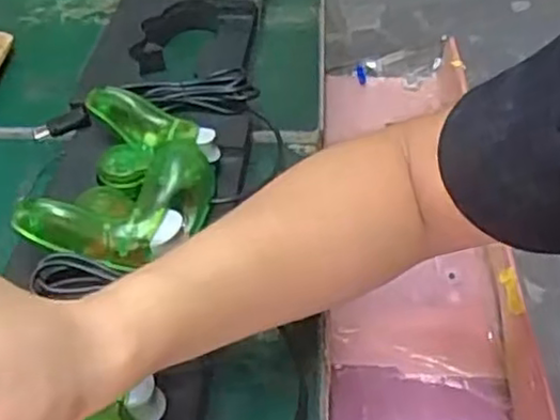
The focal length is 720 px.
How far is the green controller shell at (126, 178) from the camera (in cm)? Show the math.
Opposite edges: (136, 94), (57, 252)
Actual span ~ 11.5 cm
Apparent span = sqrt((136 - 57)**2 + (252 - 94)**2) = 177 px
Depth = focal length * actual span / apparent span = 720 * 11.5 / 177 = 46.8 cm
